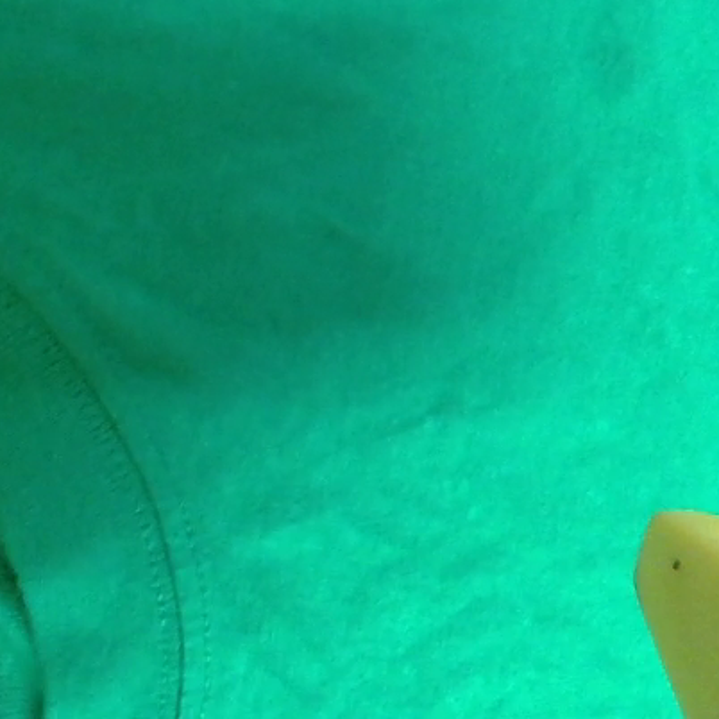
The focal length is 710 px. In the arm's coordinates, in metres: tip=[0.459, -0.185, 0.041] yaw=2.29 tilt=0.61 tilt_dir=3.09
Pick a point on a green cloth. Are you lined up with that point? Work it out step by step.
Green cloth: pixel (285, 253)
Where the gripper would land, going straight down: (232, 509)
Gap right in the picture ≈ 0.009 m
Gap up in the picture ≈ 0.040 m
Picture right, in the arm's axes = (cos(yaw), sin(yaw)) = (cos(2.29), sin(2.29)) = (-0.659, 0.752)
Picture up, in the arm's axes = (-sin(yaw), cos(yaw)) = (-0.752, -0.659)
Move = gap right × picture right + gap up × picture up = 0.009 × (-0.659, 0.752) + 0.040 × (-0.752, -0.659) = (-0.036, -0.020) m
Target = tip + move = (0.459, -0.185) + (-0.036, -0.020) = (0.423, -0.205) m
Distance to move = √((-0.036)² + (-0.020)²) = 0.041 m
Lined up (within 0.02 m)? 0.041 ≥ 0.02, so no
